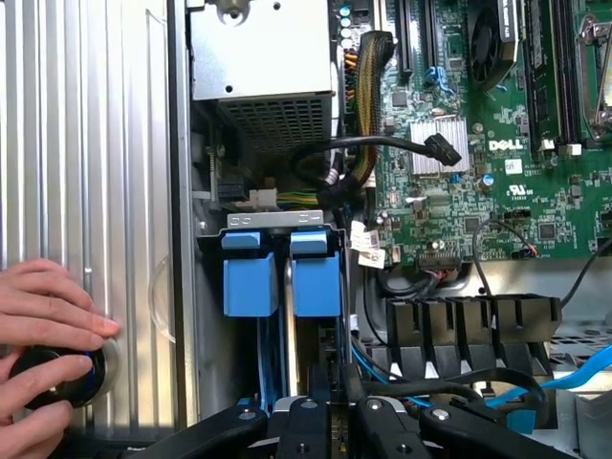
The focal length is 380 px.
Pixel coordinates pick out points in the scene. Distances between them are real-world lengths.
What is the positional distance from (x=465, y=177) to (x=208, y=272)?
0.735 ft

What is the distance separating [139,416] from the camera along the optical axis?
1.097 feet

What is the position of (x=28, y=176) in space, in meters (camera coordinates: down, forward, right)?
(-0.055, 0.354, -0.264)

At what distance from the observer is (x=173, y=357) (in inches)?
13.22

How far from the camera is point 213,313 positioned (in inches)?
7.53

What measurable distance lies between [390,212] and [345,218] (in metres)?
0.063

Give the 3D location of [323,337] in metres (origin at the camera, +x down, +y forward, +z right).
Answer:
(0.047, 0.172, 0.008)

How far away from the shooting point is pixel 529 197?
0.983 ft

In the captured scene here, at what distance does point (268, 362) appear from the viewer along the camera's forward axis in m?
0.191

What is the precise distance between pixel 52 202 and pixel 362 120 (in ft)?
0.991

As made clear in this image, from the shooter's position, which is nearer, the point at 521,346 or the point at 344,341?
the point at 344,341

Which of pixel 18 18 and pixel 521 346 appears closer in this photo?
pixel 521 346

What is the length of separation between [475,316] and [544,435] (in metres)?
0.076

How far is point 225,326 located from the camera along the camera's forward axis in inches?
8.22

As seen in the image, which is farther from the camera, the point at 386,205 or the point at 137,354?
the point at 137,354

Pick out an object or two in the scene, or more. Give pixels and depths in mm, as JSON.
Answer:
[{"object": "disk", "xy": [316, 283], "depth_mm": 169}]

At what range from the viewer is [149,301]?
1.113 feet

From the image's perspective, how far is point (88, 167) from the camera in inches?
13.82
